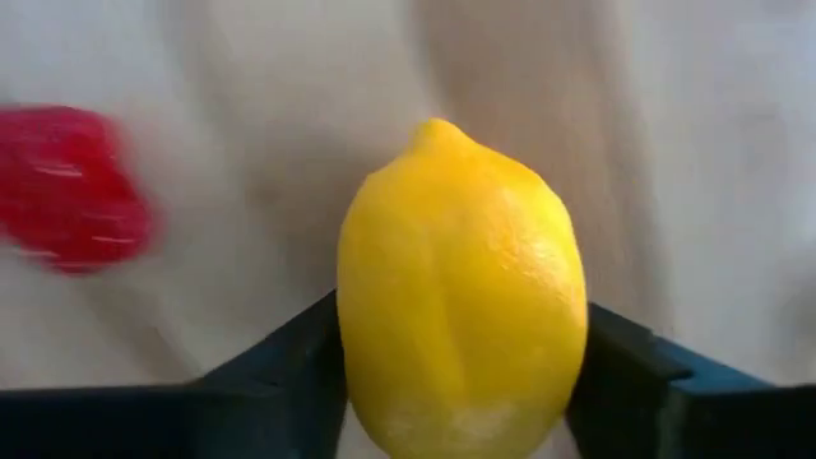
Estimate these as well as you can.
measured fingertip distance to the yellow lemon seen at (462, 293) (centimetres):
4.1
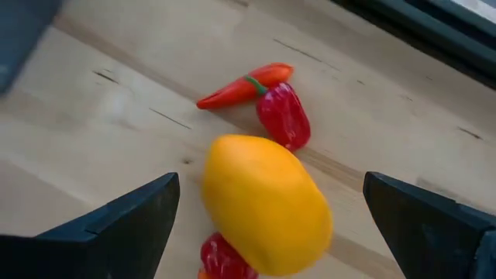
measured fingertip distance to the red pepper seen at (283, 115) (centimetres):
4.2
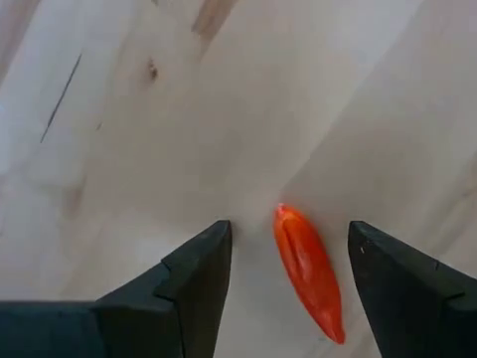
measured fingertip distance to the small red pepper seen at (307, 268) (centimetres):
1.1
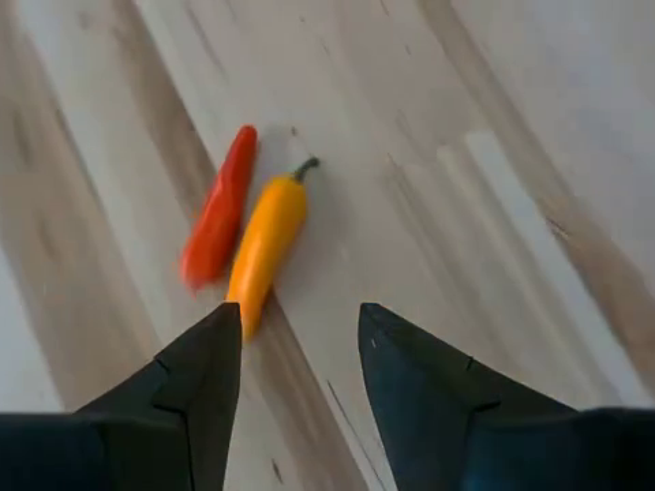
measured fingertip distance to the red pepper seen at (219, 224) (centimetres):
5.7
